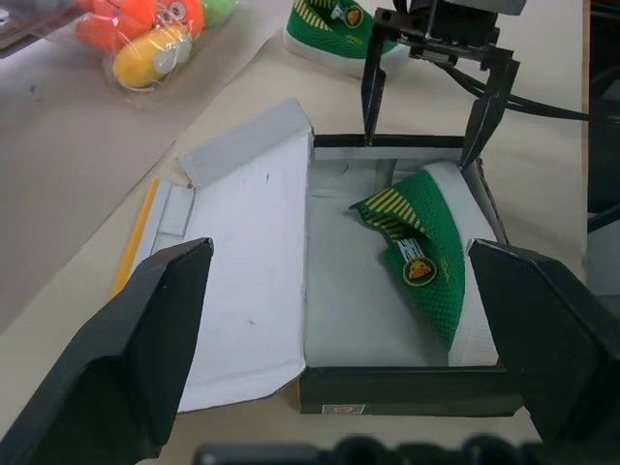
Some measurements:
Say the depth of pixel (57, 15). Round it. Approximately 0.36 metres.
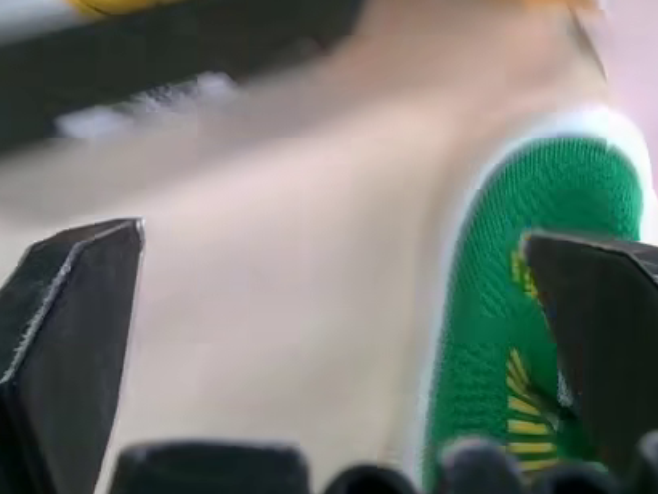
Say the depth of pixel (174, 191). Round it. Approximately 0.17 metres.
